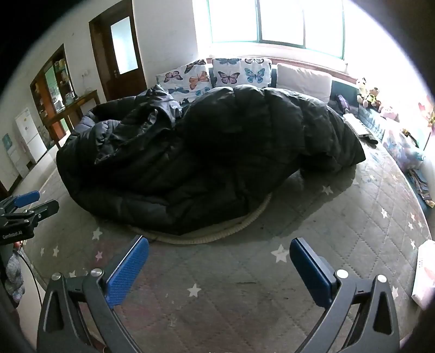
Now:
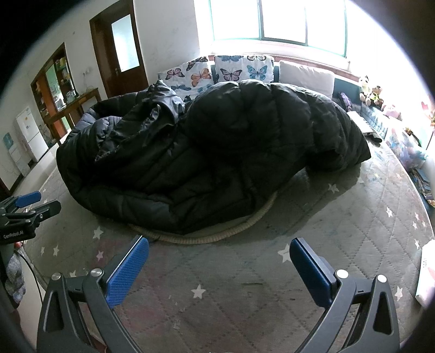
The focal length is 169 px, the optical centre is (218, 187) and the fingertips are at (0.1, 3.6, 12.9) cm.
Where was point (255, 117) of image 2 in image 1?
[249, 122]
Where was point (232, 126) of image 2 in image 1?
[226, 130]
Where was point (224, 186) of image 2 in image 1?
[219, 188]
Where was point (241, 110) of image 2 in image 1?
[235, 114]
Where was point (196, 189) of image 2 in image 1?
[192, 190]
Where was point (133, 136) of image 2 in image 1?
[131, 140]
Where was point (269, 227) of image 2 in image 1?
[263, 227]
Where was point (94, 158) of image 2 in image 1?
[93, 161]
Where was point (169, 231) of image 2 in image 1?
[166, 232]
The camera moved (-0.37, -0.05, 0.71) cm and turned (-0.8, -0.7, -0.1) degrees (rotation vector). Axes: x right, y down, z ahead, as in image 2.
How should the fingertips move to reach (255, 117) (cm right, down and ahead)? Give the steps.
In image 1: (249, 122)
Lens distortion: small
Corrected for the turn = (249, 122) rotated by (0.8, 0.7, 0.1) degrees = (251, 119)
Disparity in x = 251 − 255 = -4 px, too small to triangulate
Depth ≈ 17.2 cm
Right of the camera ≈ 4.2 cm
Down from the camera ≈ -7.7 cm
Offset = (right, down, depth) − fingertips = (4.2, -7.7, 17.2) − (0.1, 3.6, 12.9) = (4.1, -11.3, 4.3) cm
Would closing now pinch that exact spot? no
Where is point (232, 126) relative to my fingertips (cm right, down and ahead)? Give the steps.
In image 1: (226, 130)
Lens distortion: small
Corrected for the turn = (226, 130) rotated by (0.8, 0.7, 0.1) degrees = (228, 127)
Disparity in x = 228 − 232 = -4 px, too small to triangulate
Depth ≈ 18.7 cm
Right of the camera ≈ 1.7 cm
Down from the camera ≈ -7.1 cm
Offset = (right, down, depth) − fingertips = (1.7, -7.1, 18.7) − (0.1, 3.6, 12.9) = (1.6, -10.7, 5.8) cm
Would closing now pinch that exact spot? no
